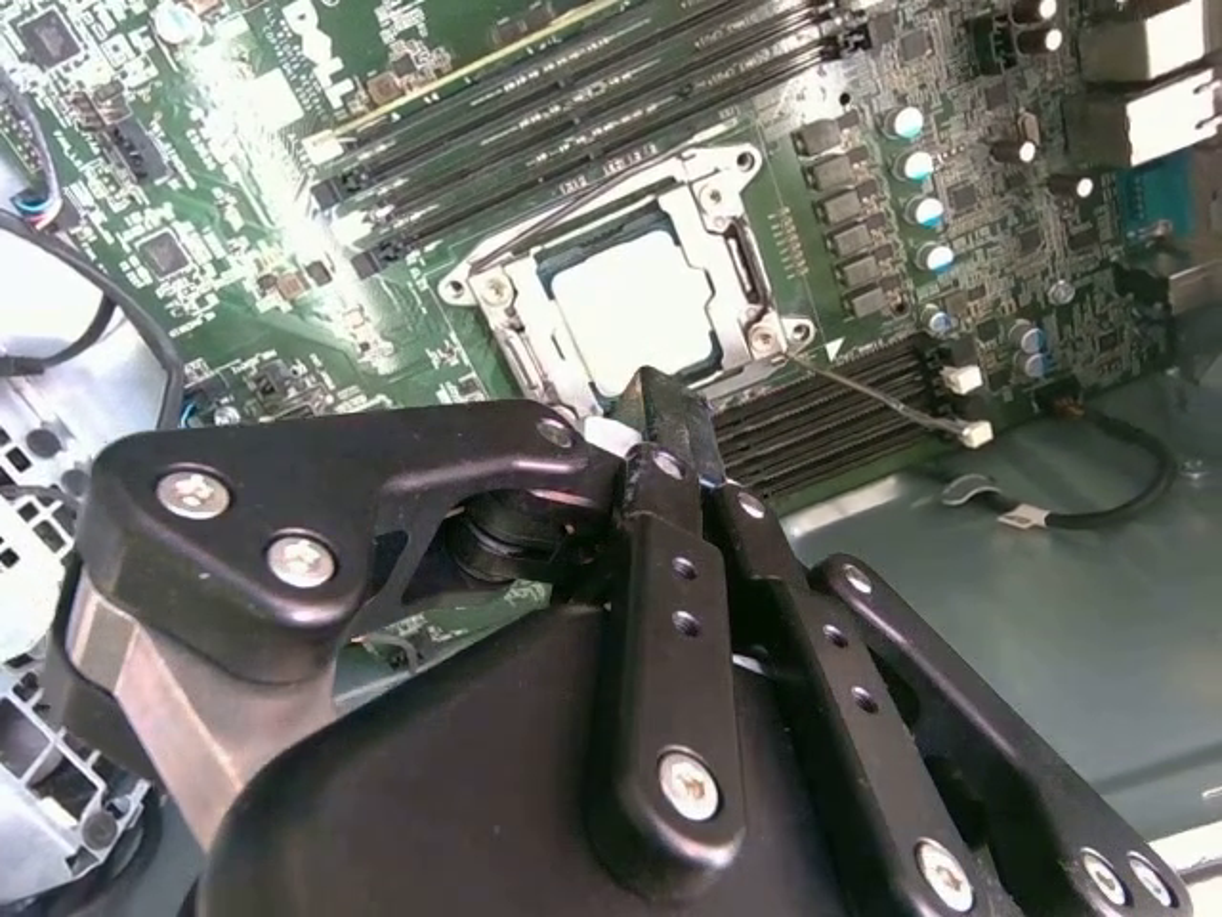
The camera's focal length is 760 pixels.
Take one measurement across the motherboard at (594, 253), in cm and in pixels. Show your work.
Physical span ≈ 32.4 cm
Edge pixels: (86, 253), (1129, 253)
Span in the image = 1129 − 86 = 1043 px
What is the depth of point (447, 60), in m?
0.207
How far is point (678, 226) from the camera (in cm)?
22.2
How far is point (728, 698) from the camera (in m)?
0.075
